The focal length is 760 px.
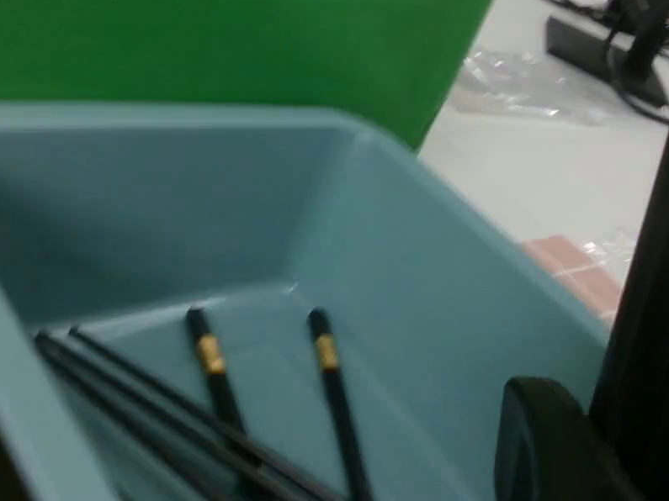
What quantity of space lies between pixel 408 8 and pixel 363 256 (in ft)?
0.38

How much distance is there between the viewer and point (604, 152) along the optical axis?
0.73 m

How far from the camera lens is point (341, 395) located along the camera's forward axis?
1.075ft

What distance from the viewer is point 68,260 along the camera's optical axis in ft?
0.90

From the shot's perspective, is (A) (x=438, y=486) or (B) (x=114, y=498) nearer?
(B) (x=114, y=498)

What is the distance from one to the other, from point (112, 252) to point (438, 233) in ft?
0.45

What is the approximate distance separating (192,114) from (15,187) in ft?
0.23

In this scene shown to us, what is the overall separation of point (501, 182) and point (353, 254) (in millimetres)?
259

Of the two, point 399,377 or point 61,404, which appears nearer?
point 61,404

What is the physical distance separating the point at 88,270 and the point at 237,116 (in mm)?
83

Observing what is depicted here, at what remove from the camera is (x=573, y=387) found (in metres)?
0.30

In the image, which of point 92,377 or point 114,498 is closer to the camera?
point 114,498

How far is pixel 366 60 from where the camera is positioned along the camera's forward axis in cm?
35.0

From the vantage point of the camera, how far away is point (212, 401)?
29.9 cm

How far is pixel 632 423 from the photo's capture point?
0.343ft

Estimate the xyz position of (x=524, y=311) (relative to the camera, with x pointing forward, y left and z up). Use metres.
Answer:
(0.308, -0.076, -0.024)

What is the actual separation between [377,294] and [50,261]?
14.7cm

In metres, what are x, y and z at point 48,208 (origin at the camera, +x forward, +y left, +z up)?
(0.253, 0.096, 0.014)

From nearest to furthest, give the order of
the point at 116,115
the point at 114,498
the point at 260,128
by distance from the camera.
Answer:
the point at 114,498 → the point at 116,115 → the point at 260,128

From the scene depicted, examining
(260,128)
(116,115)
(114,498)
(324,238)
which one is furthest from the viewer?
(324,238)

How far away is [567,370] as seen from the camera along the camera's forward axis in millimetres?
299

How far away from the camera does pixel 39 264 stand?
10.51 inches

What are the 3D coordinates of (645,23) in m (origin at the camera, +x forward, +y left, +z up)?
(0.871, -0.351, 0.256)
